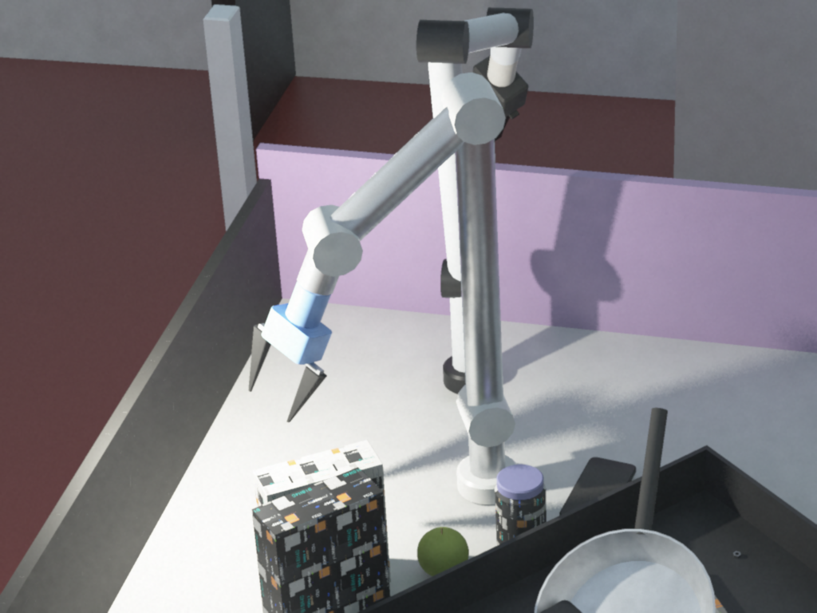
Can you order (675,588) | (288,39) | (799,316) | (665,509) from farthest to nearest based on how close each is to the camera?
(288,39) > (799,316) > (665,509) > (675,588)

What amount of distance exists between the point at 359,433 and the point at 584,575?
0.54 m

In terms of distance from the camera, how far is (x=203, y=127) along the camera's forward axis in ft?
18.43

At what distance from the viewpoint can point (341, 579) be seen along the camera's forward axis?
2880 millimetres

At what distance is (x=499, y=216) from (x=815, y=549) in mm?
781

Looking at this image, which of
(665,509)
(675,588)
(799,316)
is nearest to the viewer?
(675,588)

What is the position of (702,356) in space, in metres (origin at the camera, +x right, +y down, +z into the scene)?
(0.461, 0.078, 3.442)

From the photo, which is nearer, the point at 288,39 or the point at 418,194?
the point at 418,194

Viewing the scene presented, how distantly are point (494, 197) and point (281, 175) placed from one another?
2.236 ft

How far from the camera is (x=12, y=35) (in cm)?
596.6

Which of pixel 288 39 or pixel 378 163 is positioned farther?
pixel 288 39

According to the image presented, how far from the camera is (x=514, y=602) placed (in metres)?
2.97

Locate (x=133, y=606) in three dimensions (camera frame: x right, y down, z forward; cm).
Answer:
(-37.6, 41.0, 300.6)

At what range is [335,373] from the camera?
3449 mm

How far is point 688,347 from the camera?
11.364 feet

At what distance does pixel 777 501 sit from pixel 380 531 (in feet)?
1.84

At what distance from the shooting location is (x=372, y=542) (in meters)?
2.88

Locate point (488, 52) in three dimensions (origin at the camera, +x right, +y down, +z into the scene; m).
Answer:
(0.207, -0.655, 5.664)

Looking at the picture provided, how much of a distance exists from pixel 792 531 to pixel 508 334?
0.68 meters

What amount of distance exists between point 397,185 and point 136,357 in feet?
6.54

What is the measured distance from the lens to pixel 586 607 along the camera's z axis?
2.88 meters

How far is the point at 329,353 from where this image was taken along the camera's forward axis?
3.50m

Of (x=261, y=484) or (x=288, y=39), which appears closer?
(x=261, y=484)
